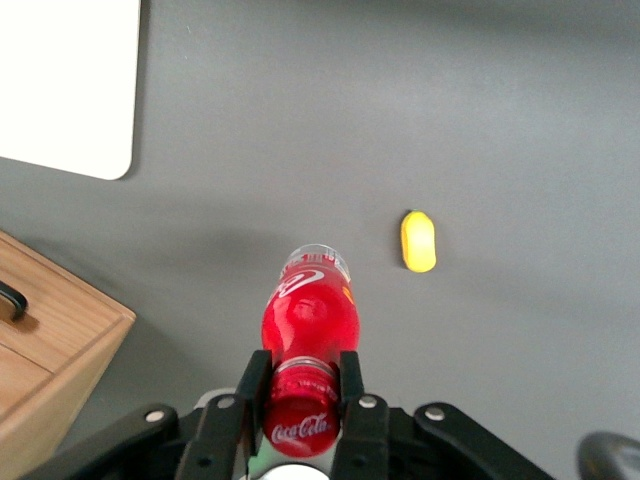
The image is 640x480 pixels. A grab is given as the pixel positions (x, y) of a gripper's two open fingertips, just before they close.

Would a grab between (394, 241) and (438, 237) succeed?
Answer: Yes

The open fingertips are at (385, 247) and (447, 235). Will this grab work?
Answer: Yes

